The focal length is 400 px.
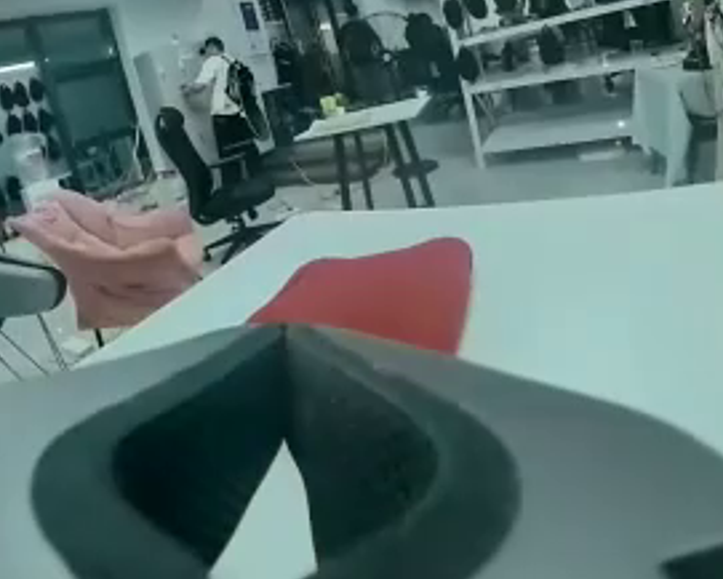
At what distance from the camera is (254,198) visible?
248.4cm

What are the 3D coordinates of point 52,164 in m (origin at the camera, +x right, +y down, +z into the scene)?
(-3.180, -1.067, 3.283)

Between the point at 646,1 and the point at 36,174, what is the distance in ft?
16.201

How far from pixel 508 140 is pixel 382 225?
280.4cm

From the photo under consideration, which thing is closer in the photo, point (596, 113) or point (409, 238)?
point (409, 238)

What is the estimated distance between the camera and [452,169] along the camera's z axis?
3.287 meters

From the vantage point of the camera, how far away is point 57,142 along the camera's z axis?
327.0 cm

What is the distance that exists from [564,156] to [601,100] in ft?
3.192

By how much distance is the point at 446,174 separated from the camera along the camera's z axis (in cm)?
321.6

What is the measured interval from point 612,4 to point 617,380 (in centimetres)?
289.3

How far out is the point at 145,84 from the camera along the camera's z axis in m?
3.493

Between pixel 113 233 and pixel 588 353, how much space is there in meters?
2.106

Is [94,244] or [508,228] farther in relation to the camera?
[94,244]

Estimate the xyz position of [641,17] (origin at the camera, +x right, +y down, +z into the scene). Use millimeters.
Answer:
(2494, -1987, 2606)

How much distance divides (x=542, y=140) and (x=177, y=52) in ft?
12.347

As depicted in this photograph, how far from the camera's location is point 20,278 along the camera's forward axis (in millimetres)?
186

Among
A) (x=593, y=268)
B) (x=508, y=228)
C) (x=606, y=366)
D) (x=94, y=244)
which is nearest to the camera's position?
(x=606, y=366)

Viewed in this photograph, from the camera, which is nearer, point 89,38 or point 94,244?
point 94,244

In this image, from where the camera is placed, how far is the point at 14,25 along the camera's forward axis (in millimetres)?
2552

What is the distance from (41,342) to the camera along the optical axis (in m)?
2.103

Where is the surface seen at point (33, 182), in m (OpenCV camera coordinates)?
(-2.882, -0.725, 2.788)

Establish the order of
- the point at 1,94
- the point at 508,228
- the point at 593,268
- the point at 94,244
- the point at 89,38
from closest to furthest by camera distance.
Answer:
the point at 593,268 < the point at 508,228 < the point at 94,244 < the point at 1,94 < the point at 89,38

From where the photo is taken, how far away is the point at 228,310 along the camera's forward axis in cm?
56.6
